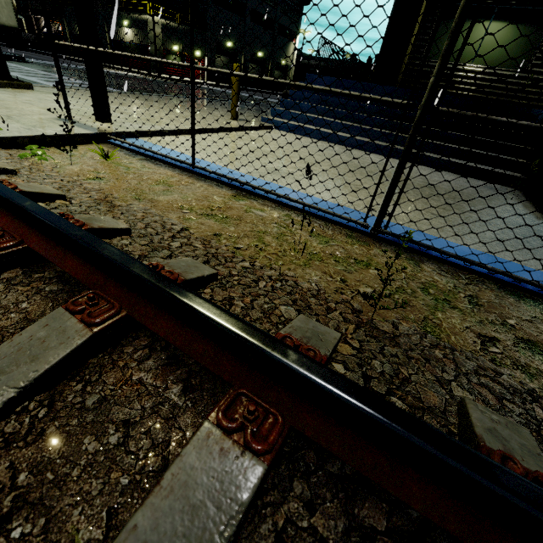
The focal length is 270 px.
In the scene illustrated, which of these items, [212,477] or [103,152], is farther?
[103,152]

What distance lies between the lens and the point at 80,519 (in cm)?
68

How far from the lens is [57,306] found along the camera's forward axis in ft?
4.05

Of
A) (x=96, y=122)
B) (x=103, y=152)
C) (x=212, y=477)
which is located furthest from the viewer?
(x=96, y=122)

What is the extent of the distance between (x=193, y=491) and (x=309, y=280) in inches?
53.7

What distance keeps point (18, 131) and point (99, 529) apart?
4.36 meters

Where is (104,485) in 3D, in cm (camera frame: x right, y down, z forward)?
(-46, 59, 75)

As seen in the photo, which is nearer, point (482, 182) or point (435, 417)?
point (435, 417)

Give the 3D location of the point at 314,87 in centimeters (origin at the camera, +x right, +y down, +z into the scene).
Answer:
(37, -158, 233)

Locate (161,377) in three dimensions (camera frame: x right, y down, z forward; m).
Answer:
(-0.41, 0.39, 1.01)

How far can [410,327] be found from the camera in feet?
5.30

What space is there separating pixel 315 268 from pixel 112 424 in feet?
4.93

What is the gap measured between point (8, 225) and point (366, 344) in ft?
6.61

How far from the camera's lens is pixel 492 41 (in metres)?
8.50

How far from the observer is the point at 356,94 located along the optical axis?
7.22 ft

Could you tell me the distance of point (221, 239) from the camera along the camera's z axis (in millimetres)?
2158

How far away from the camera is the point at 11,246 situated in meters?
1.33

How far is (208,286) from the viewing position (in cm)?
153

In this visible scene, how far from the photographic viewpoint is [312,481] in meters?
0.82

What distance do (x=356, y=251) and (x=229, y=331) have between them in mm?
1735

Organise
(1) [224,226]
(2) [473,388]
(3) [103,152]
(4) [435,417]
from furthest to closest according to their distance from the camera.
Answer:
1. (3) [103,152]
2. (1) [224,226]
3. (2) [473,388]
4. (4) [435,417]

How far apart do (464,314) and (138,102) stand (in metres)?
8.80

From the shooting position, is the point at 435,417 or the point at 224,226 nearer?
the point at 435,417
